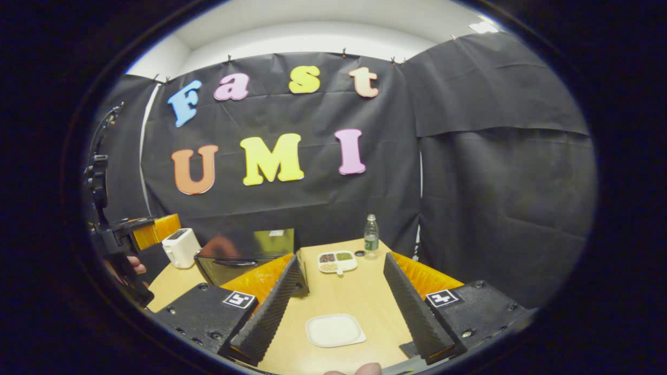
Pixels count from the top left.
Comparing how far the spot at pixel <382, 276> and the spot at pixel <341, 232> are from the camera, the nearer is the spot at pixel <382, 276>.
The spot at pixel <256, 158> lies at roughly 929 mm from the camera.
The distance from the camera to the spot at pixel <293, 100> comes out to 970 mm.
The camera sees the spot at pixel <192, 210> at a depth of 734 mm.
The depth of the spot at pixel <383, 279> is 509 mm.
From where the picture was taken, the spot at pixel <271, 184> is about 954 mm away.
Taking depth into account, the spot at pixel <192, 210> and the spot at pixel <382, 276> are 1029 mm apart.
